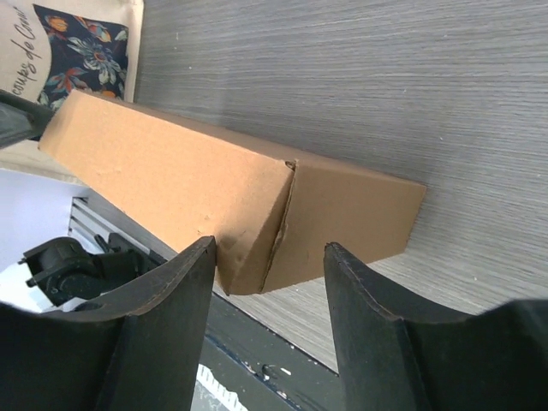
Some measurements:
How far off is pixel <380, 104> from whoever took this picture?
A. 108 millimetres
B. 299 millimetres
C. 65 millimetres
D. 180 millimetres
B
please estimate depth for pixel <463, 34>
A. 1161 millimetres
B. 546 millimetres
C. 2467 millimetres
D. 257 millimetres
D
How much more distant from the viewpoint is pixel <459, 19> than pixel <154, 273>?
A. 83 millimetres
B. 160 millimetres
B
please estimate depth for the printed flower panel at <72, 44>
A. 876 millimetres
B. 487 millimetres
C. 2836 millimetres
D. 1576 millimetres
B
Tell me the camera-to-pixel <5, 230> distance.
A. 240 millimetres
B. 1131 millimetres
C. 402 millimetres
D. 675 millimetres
D
